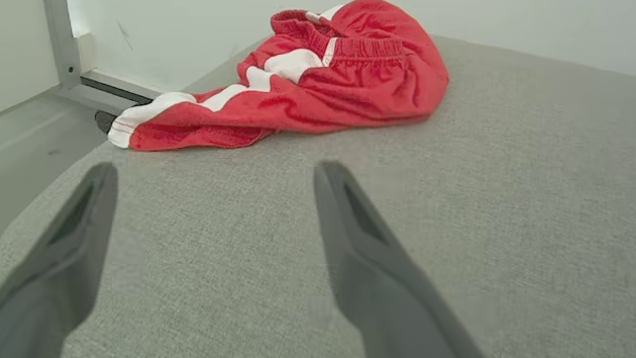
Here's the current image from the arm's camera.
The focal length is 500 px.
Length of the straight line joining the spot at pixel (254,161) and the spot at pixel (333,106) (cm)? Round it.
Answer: Best guess: 8 centimeters.
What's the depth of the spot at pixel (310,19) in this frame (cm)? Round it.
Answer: Somewhere near 52 centimeters.
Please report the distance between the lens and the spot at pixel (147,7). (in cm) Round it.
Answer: Approximately 89 centimeters.
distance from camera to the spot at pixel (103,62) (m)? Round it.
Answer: Its depth is about 1.00 meters.
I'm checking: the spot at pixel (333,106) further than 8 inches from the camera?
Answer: Yes
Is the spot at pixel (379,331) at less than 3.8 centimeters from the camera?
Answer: No
